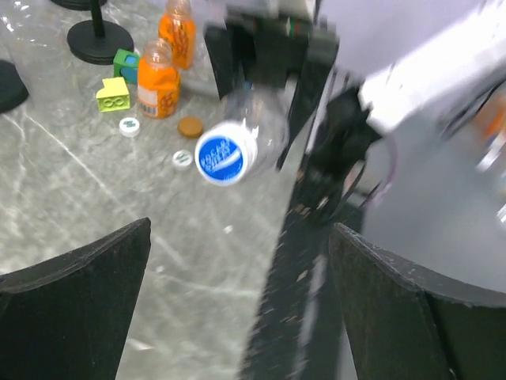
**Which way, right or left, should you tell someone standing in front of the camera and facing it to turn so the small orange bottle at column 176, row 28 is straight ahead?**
right

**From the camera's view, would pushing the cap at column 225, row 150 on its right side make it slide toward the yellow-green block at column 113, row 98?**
yes

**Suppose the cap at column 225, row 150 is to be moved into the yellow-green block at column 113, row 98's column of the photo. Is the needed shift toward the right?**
no

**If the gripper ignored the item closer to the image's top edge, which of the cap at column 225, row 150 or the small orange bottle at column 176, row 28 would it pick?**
the cap

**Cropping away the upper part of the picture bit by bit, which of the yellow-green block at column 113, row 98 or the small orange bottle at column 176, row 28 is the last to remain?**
the yellow-green block

